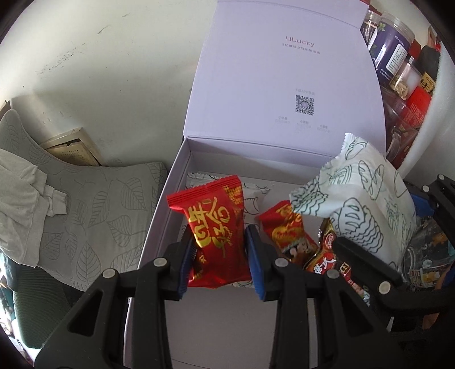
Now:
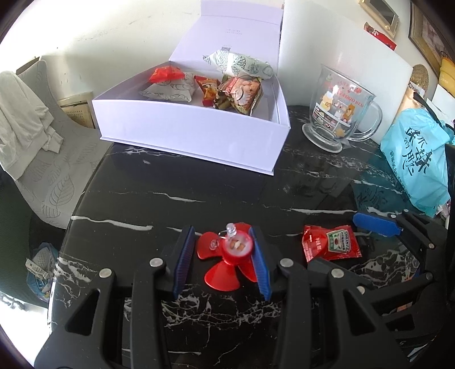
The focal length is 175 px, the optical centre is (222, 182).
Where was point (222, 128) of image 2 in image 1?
out of view
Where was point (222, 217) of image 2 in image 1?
out of view
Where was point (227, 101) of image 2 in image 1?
hidden
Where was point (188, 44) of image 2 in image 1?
[216, 82]
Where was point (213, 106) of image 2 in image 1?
hidden
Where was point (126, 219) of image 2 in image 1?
out of view
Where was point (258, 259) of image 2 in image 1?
on the gripper
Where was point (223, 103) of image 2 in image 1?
hidden
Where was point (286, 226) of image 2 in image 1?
out of view
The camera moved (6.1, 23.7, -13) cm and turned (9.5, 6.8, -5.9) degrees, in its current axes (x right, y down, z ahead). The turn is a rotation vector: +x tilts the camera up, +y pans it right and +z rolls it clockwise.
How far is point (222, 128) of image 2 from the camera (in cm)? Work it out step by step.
In image 1: out of view, so can't triangulate
Estimated depth ≈ 15.2 cm
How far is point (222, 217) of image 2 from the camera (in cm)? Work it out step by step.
In image 1: out of view, so can't triangulate
Estimated depth ≈ 14.3 cm
